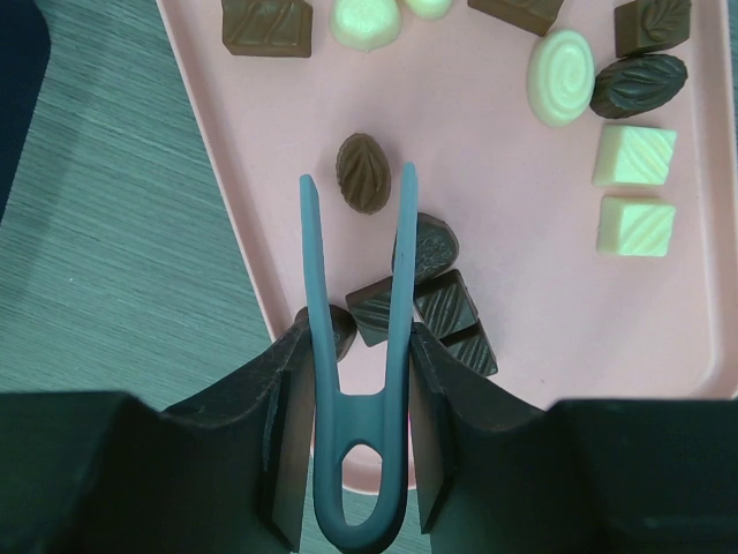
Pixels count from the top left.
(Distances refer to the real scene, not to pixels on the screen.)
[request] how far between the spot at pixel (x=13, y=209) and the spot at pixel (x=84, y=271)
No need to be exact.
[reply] 4 centimeters
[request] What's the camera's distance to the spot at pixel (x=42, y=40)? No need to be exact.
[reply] 19 centimeters
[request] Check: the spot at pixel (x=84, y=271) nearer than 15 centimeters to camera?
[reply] No
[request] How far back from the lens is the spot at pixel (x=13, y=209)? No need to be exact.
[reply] 22 centimeters
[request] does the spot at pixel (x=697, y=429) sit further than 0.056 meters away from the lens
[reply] No
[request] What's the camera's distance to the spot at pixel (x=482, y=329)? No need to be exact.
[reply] 21 centimeters
